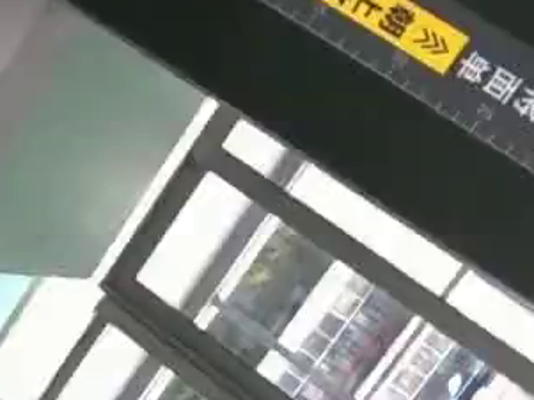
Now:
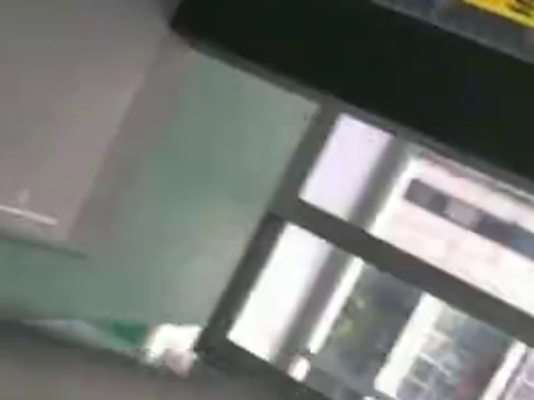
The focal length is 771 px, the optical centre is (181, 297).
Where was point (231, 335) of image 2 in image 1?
[140, 276]
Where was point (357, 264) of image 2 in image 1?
[273, 219]
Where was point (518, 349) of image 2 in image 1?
[418, 318]
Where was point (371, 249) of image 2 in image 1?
[287, 209]
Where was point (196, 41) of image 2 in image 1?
[80, 8]
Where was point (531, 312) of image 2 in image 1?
[430, 288]
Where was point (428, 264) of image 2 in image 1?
[342, 230]
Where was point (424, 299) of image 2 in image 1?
[336, 261]
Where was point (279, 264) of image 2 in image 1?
[195, 209]
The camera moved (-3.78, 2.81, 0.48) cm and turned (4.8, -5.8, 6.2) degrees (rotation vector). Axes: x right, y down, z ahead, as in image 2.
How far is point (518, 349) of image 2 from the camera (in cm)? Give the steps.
In image 1: (418, 318)
Lens distortion: small
Corrected for the turn = (418, 318) rotated by (-4.8, 5.8, -6.2) degrees = (512, 354)
Shift in x = 512 - 518 = -6 px, too small to triangulate
Depth by eye: about 260.5 cm
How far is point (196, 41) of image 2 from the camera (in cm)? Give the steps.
In image 1: (80, 8)
Lens distortion: small
Corrected for the turn = (80, 8) rotated by (-4.8, 5.8, -6.2) degrees = (134, 90)
Shift in x = 134 - 196 = -62 px
Pixels from centre = 134 - 181 = -47 px
Depth = (focal length * move right - pixels from centre * move ahead) / shift = (771 * (-3.78) - (-47) * 0.48) / (-62) = (-2914.38 - (-22.56)) / (-62) = -2891.82 / (-62) = 46.6 cm
